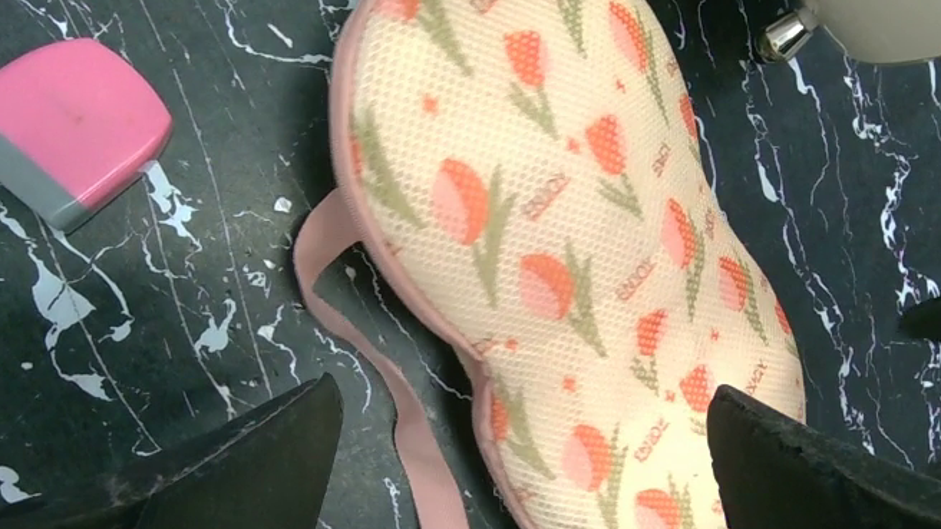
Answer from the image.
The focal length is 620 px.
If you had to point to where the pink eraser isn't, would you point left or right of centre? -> right
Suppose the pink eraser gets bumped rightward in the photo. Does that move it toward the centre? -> yes
